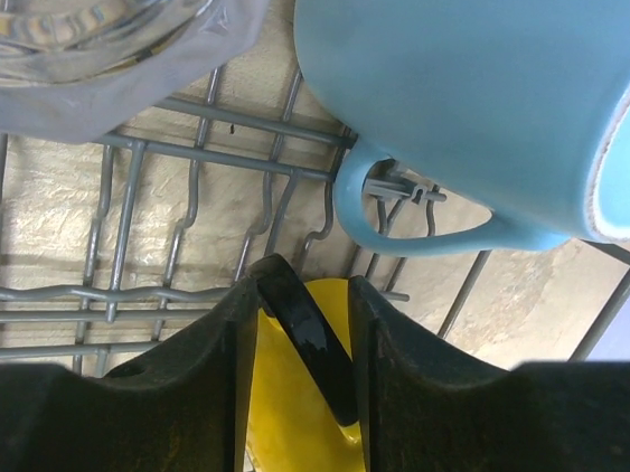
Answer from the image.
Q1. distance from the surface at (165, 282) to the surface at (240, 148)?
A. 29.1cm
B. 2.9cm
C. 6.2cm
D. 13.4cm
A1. C

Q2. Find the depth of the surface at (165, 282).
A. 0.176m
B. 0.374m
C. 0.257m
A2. A

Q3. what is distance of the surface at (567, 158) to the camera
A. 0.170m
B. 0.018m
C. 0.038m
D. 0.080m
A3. D

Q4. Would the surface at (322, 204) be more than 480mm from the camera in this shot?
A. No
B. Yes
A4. A

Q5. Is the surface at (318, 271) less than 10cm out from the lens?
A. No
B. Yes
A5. A

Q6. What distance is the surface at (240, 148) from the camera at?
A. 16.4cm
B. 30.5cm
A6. A

